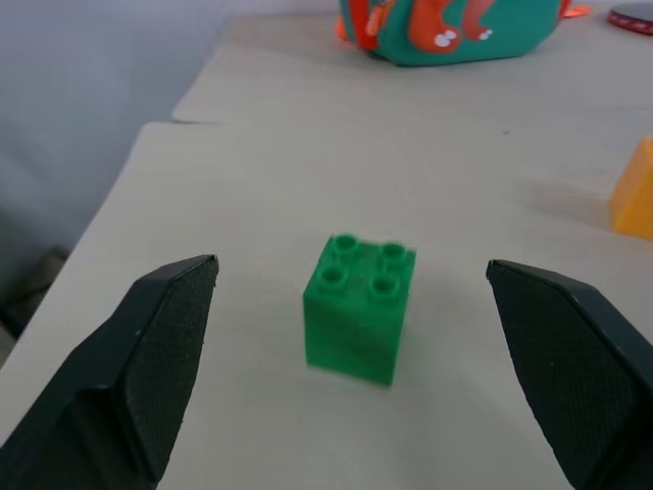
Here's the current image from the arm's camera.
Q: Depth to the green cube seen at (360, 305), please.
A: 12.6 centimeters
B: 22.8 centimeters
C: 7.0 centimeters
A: A
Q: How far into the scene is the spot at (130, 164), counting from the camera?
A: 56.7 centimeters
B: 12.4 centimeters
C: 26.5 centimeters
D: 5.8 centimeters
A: C
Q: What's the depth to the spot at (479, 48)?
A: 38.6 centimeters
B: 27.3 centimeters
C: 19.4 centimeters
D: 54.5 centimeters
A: A
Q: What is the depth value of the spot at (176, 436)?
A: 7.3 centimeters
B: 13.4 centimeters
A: A
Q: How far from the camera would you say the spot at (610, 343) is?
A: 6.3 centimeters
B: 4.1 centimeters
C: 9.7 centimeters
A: A
